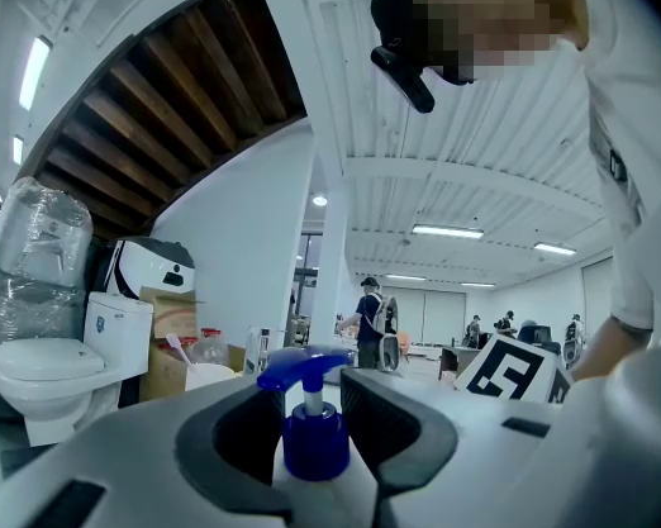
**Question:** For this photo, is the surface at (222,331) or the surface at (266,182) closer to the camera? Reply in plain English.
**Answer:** Of the two, the surface at (222,331) and the surface at (266,182), the one nearest the camera is the surface at (222,331).

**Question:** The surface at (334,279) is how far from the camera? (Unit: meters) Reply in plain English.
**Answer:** Looking through the camera, the surface at (334,279) is about 2.1 metres away.

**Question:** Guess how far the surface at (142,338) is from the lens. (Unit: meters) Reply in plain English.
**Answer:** The camera is separated from the surface at (142,338) by 0.6 metres.

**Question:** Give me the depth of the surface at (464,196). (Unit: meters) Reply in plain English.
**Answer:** The camera sees the surface at (464,196) at a depth of 2.5 metres.

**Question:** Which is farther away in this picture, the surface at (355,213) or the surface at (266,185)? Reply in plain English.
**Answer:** Measured from the camera, the farther of the surface at (355,213) and the surface at (266,185) is the surface at (355,213).

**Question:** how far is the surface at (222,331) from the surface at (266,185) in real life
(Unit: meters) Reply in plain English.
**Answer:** A string stretched from the surface at (266,185) to the surface at (222,331) would measure 1.2 metres.

